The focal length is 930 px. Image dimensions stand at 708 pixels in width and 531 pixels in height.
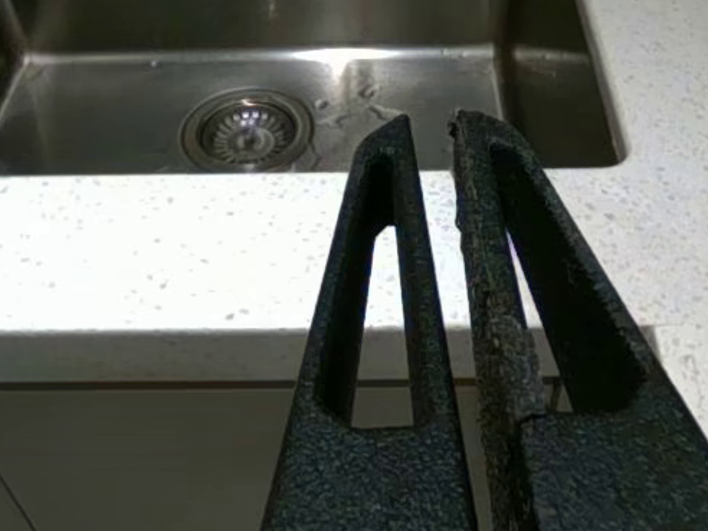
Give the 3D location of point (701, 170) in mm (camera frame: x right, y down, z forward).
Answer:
(176, -48, 462)

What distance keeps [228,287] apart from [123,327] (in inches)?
1.93

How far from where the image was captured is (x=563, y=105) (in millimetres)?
615

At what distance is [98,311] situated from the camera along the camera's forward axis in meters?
0.420

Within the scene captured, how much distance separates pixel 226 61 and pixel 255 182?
0.435 metres

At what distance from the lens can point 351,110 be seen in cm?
83.2

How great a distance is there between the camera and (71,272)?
434mm

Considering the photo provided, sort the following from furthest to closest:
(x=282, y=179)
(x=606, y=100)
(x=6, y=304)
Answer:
(x=606, y=100), (x=282, y=179), (x=6, y=304)

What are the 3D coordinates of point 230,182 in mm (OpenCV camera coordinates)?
(-63, -43, 470)

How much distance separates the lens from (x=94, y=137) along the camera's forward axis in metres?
0.819

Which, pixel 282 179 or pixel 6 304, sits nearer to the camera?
pixel 6 304

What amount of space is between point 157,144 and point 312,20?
7.21 inches

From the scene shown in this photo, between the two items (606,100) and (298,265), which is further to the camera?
(606,100)

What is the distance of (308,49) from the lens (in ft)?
2.847

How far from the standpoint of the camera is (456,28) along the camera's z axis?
2.767 ft

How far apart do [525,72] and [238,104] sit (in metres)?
0.266

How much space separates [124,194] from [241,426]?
0.436 feet

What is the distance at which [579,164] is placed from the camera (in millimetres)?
564

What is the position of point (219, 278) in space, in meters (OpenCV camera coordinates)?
(-0.063, 0.005, 0.431)

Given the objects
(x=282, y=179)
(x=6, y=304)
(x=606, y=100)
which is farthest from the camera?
(x=606, y=100)

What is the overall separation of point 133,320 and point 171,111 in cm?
45.8

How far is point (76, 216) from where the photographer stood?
1.497 ft
